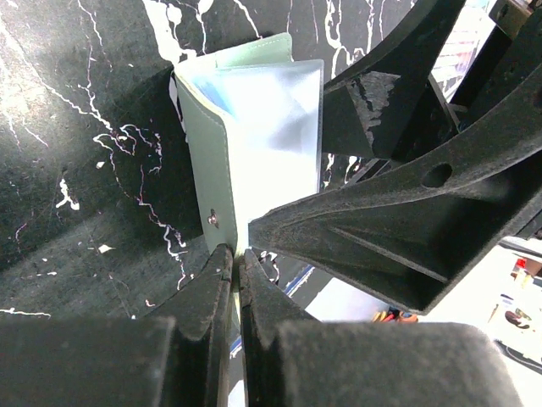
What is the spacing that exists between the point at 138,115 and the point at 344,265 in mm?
113

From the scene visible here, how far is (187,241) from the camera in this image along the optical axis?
8.52 inches

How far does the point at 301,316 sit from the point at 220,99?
12.4 centimetres

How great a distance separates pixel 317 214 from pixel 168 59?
98mm

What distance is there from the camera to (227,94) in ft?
0.59

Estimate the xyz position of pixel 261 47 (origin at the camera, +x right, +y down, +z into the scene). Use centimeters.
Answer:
(-0.6, -8.5, 20.0)

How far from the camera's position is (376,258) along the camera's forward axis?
6.09 inches

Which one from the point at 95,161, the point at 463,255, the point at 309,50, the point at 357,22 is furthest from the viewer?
the point at 357,22

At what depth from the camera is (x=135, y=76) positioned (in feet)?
0.51

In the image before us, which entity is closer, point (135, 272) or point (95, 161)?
point (95, 161)

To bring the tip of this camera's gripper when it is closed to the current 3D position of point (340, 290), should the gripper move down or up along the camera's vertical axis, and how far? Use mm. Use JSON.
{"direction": "down", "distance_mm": 90}

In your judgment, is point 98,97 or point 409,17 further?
point 409,17

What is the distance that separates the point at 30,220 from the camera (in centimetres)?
13.9

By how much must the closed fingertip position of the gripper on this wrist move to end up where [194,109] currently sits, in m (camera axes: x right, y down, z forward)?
(-0.017, -0.058, 0.000)

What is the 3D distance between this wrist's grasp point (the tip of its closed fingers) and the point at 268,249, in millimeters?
16

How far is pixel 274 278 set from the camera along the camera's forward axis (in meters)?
0.32

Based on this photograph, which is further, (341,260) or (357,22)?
(357,22)

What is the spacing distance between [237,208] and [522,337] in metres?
3.00

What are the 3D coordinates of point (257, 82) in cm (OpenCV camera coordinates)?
(-0.7, -6.0, 18.4)

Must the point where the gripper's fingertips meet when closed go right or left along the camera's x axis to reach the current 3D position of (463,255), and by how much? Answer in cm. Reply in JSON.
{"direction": "right", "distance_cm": 8.2}

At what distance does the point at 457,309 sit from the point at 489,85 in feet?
9.51

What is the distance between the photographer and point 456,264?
136 mm

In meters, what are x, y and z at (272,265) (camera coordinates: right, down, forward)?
(0.000, 0.053, 0.312)

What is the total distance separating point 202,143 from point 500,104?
10.3 centimetres

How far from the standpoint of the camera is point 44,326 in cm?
3.1

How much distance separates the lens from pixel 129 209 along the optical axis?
176 mm

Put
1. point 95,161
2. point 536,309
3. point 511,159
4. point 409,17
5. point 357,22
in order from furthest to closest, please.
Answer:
point 536,309, point 357,22, point 409,17, point 95,161, point 511,159
